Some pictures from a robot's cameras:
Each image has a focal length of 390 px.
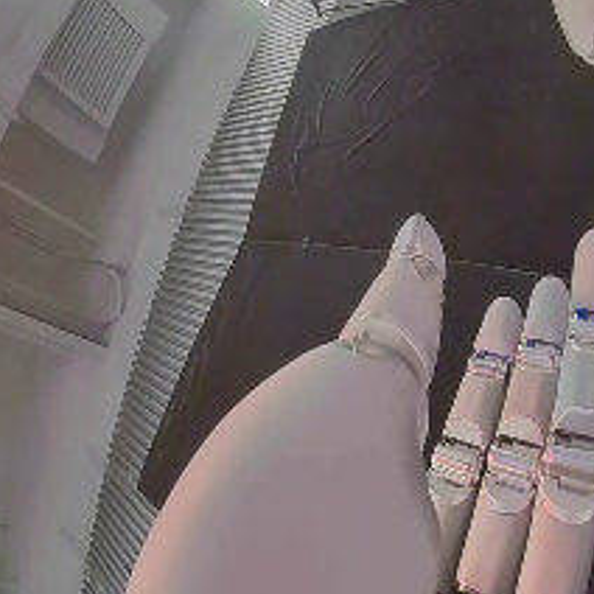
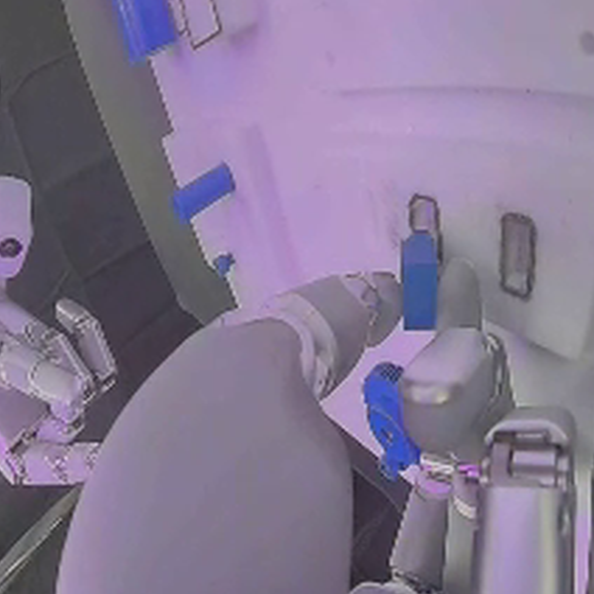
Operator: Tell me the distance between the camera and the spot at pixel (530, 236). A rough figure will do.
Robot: 10 cm or so.
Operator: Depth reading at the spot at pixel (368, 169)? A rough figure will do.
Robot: The depth is 15 cm.
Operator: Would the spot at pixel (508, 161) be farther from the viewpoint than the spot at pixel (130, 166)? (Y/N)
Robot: N
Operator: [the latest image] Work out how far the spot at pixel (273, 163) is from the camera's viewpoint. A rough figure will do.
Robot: Around 22 cm.
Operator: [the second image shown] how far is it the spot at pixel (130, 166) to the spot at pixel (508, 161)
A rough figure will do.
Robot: Best guess: 58 cm.
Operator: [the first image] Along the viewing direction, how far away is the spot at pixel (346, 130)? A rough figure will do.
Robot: Its depth is about 111 cm.
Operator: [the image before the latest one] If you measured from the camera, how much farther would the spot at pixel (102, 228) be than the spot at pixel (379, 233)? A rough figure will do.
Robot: 93 cm more distance.
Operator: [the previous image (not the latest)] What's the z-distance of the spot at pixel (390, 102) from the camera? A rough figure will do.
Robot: Estimated at 104 cm.
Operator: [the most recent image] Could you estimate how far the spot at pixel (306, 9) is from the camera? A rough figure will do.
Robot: The depth is 14 cm.
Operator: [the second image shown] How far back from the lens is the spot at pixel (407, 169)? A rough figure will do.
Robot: Its depth is about 13 cm.
